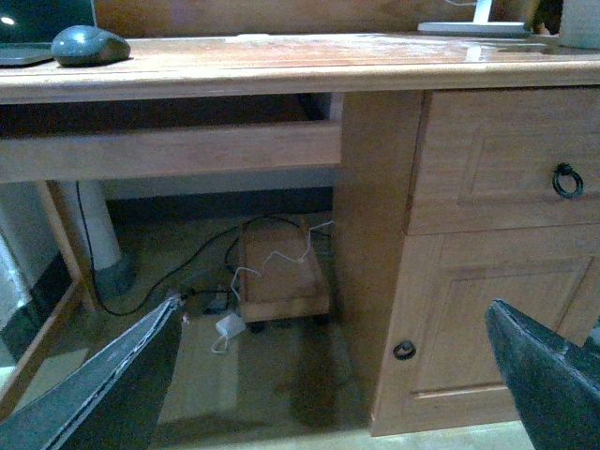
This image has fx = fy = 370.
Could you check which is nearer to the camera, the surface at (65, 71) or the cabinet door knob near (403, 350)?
That would be the surface at (65, 71).

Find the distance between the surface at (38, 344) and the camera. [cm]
It's 92.9 centimeters away.

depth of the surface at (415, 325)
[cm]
62.7 centimeters, roughly.

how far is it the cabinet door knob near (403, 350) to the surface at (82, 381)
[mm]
approx 657 millimeters

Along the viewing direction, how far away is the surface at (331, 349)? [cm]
It's roughly 97.8 centimeters from the lens.

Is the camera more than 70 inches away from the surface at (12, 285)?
no

